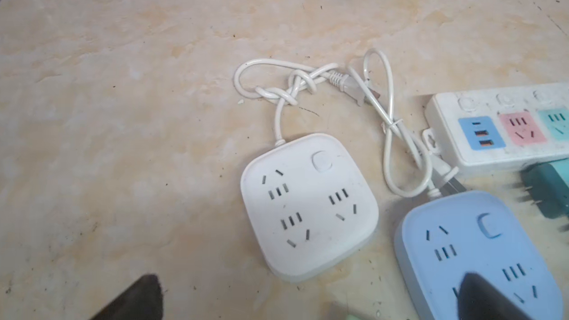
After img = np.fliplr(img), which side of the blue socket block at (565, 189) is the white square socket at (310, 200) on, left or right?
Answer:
Right
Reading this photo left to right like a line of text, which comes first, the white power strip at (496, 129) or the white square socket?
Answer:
The white square socket
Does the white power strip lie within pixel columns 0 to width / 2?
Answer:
No
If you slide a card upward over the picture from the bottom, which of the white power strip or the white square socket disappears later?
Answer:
The white power strip
